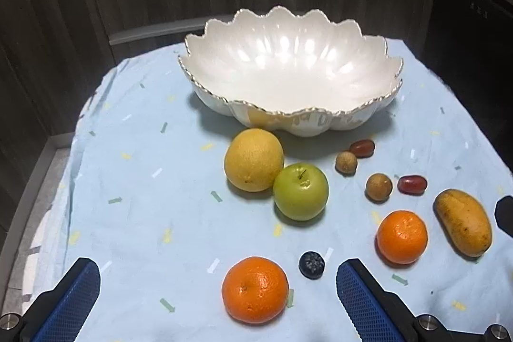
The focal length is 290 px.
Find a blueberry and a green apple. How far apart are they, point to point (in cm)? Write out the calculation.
Blueberry: pixel (312, 263), depth ≈ 21.1 cm
Green apple: pixel (301, 188), depth ≈ 22.6 cm
Gap in the image plane ≈ 5.8 cm
Depth gap = 22.6 − 21.1 = 1.5 cm
Total distance = √(gap in the image plane² + depth gap²) = √(5.8² + 1.5²) = 6.0 cm
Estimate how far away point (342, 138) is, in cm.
31.0
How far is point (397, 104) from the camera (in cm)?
33.8
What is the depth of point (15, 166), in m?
0.812
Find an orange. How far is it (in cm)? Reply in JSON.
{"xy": [256, 287], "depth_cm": 18.0}
